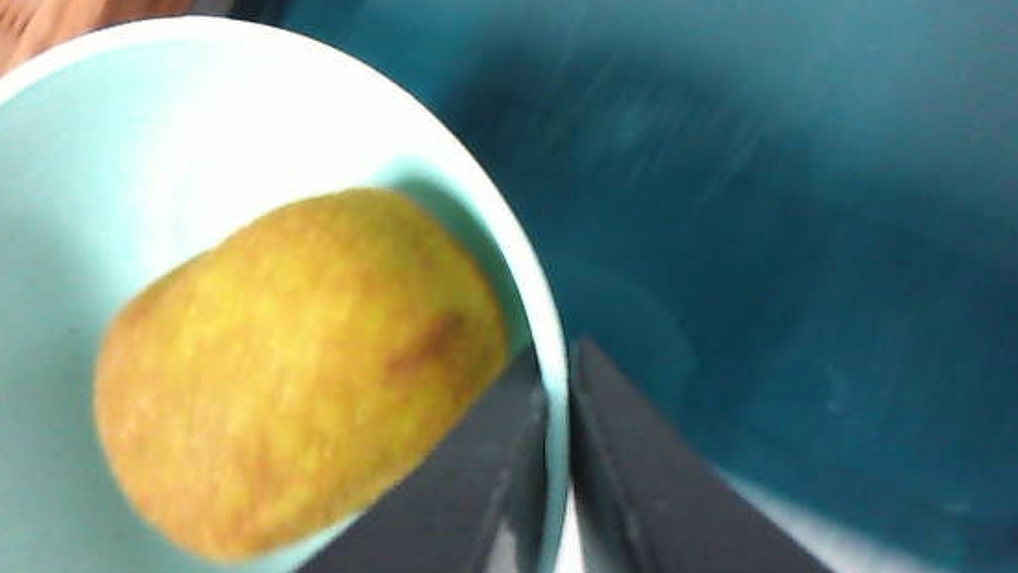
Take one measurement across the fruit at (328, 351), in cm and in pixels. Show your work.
Actual size: about 6.3 cm
Edges: (117, 480), (474, 263)
Size in the image = sqrt((474 - 117)^2 + (480 - 263)^2) = 418 px
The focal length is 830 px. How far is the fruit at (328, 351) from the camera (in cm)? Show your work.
Distance = focal length * actual size / size in the image = 830 * 6.3 / 418 = 12.5 cm
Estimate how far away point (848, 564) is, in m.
0.194
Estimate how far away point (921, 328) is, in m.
0.203
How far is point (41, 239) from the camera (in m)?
0.145
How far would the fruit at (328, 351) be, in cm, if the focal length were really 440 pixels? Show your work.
Distance = focal length * actual size / size in the image = 440 * 6.3 / 418 = 6.6 cm
